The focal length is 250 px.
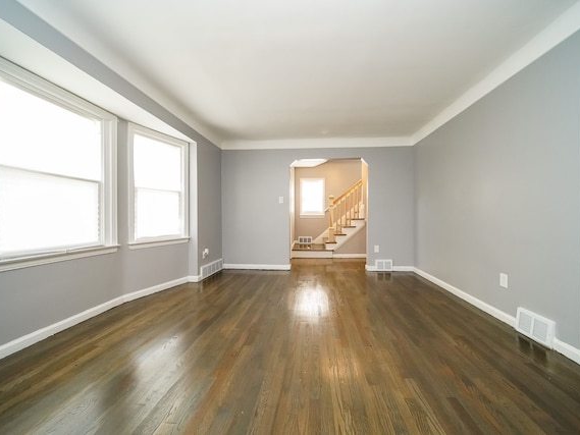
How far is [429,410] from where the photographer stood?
4.28 feet

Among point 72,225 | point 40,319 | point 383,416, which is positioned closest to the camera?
point 383,416

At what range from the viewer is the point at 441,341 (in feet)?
6.72

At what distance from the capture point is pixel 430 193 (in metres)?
4.00

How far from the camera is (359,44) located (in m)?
2.14

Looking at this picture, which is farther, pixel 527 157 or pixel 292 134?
pixel 292 134

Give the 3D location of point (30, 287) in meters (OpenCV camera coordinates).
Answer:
(-2.14, 0.58, 2.14)

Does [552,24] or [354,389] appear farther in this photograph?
[552,24]

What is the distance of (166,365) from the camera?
1800 millimetres

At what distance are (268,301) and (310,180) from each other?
220 inches

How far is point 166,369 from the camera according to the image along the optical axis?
5.74 ft

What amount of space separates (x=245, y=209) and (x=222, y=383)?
3.80 metres

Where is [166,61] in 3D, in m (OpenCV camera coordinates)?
(-1.20, -1.53, 2.49)

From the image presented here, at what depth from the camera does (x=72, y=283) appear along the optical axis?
251cm

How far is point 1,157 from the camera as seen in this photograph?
2.01 meters

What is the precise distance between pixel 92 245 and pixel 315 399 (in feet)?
9.02

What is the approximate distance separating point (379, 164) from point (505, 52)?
2686mm

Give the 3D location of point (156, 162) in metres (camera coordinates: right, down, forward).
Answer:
(-1.92, -0.80, 3.68)

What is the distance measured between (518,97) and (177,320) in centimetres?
394

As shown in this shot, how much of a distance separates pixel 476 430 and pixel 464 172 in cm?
280

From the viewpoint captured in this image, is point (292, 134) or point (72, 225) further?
point (292, 134)

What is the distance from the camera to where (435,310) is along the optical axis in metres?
2.76

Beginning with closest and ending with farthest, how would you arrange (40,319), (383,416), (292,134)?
(383,416), (40,319), (292,134)
